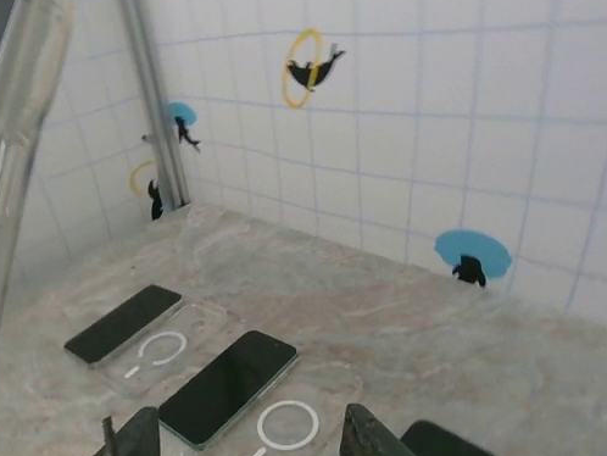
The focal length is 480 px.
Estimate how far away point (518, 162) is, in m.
0.484
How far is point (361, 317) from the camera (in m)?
0.541
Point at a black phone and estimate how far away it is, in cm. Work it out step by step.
Location: (109, 332)
Edge pixels: (77, 355), (170, 290)
Apparent span = sqrt((170 - 77)**2 + (355 - 290)**2) = 113 px
Physical span ~ 14.3 cm
Distance from the camera = focal length * physical span / apparent span = 480 * 14.3 / 113 = 60.7 cm
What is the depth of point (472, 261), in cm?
57.1
